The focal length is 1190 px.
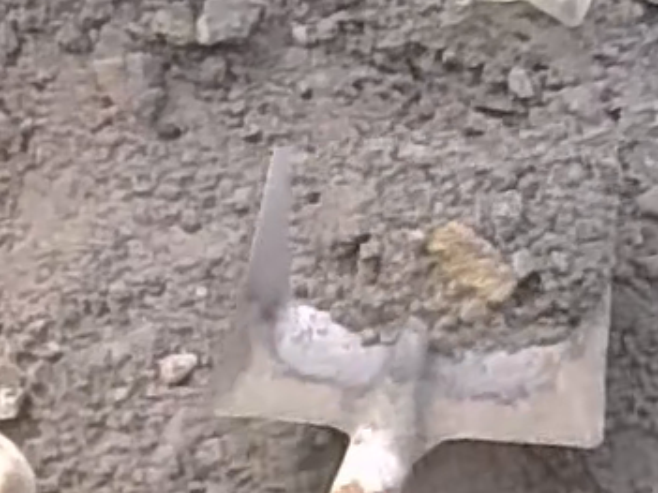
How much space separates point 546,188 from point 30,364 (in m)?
0.372

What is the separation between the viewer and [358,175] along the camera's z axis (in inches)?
31.71

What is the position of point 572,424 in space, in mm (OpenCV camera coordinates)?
(138, 101, 679)

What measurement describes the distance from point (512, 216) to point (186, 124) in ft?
1.003

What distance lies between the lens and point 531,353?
0.725 m

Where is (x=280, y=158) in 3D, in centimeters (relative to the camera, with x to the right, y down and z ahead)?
(-3.5, -6.3, 85.3)

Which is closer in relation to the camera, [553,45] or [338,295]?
[338,295]

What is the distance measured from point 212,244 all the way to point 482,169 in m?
0.222

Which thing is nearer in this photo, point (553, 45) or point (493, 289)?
point (493, 289)

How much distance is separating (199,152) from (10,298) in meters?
0.180

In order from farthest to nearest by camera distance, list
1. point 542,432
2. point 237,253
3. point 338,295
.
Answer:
1. point 237,253
2. point 338,295
3. point 542,432

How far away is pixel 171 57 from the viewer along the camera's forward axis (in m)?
0.931

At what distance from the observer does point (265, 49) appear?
0.953 meters

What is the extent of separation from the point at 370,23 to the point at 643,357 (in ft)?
1.123

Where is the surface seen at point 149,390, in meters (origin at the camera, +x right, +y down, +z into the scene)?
(-0.124, 0.099, 0.827)

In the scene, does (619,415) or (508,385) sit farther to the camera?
(619,415)

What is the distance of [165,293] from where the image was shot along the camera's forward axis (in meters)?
0.861

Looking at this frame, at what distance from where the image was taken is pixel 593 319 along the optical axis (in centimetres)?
71.0

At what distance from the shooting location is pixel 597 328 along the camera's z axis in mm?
707

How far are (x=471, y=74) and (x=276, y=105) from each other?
15.6 cm

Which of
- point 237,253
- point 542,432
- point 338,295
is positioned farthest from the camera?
point 237,253

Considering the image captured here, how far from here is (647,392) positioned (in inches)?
31.88

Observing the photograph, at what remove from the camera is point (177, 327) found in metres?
0.849
